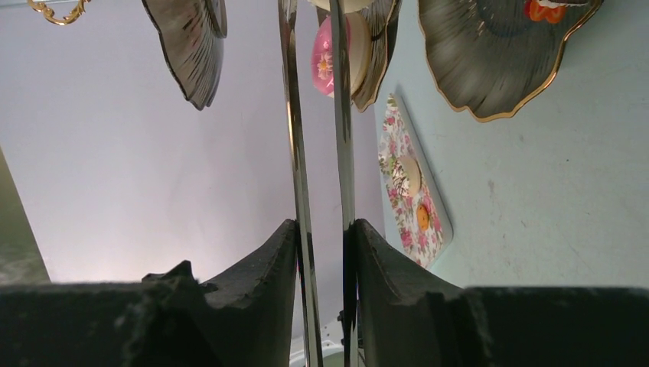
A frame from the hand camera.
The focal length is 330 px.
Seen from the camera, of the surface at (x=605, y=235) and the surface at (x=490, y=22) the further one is the surface at (x=490, y=22).
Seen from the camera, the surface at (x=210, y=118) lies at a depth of 85.2 cm.
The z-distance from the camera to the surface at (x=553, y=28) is 20.1 cm.
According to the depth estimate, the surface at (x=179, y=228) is 91.1 cm from the camera.
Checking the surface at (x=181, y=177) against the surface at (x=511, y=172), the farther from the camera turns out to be the surface at (x=181, y=177).
